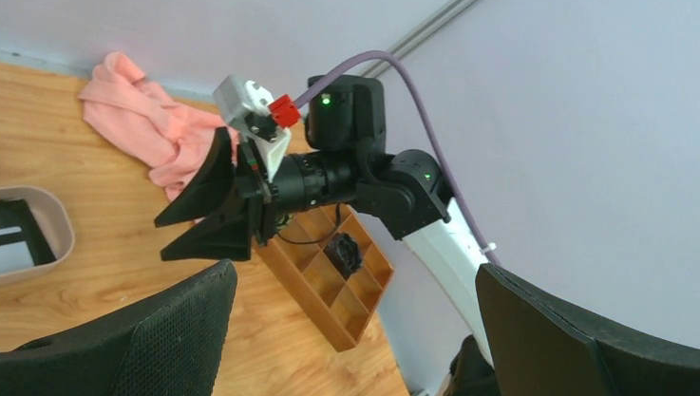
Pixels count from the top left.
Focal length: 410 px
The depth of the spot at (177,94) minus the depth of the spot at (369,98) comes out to 0.424 metres.
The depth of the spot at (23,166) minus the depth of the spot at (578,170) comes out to -0.225 metres.
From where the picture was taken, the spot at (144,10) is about 0.611 metres away.
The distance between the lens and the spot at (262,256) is 0.745 metres.
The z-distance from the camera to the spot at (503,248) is 0.832 metres.
